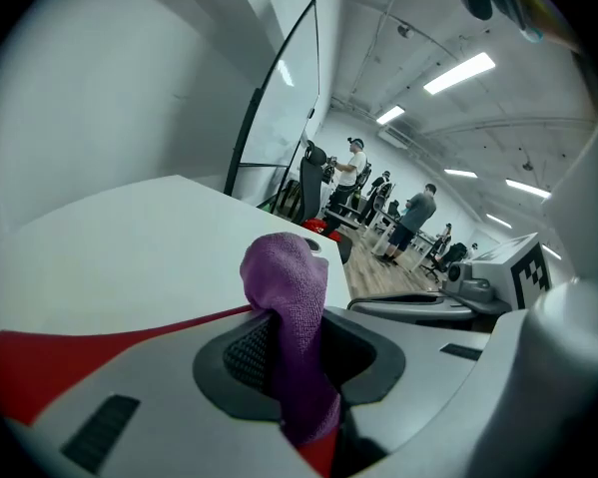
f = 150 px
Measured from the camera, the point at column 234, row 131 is 82.5cm away.
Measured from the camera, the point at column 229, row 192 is 59.0cm away.
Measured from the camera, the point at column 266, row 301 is 9.9cm away.
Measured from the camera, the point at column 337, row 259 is 37.7cm away.
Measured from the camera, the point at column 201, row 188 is 40.7cm away.
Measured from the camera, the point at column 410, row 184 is 407.7cm away.
